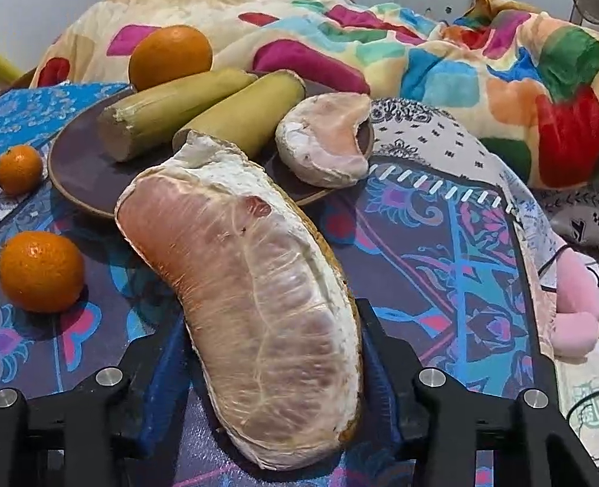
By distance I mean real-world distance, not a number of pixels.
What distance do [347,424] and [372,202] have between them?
0.12 metres

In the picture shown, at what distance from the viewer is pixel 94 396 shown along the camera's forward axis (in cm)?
6.4

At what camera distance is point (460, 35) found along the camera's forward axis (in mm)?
804

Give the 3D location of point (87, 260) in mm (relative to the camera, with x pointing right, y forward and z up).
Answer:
(-94, 144, -9)

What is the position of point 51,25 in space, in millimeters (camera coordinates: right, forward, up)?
(-1047, 1081, 923)

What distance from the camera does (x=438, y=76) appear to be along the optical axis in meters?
0.46

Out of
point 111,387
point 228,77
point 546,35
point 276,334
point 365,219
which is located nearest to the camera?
point 111,387

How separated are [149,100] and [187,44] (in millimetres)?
61

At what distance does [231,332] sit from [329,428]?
3.8 cm

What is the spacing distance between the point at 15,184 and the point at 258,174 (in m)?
0.16

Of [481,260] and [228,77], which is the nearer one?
[481,260]

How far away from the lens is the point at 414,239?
0.555 ft

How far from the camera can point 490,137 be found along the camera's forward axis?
41.3cm

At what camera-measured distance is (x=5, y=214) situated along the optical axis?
0.16 meters

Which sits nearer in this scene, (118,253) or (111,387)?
(111,387)

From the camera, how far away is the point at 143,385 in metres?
0.07

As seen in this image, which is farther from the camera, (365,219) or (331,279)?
(365,219)

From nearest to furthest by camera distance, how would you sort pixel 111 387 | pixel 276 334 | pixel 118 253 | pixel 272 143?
pixel 111 387 < pixel 276 334 < pixel 118 253 < pixel 272 143

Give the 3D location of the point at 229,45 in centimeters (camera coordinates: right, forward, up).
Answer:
(-9.4, 44.7, 27.5)

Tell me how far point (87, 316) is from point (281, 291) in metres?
0.08

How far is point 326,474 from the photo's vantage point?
0.10m

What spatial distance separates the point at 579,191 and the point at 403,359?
517 millimetres

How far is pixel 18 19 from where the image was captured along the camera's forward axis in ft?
2.95
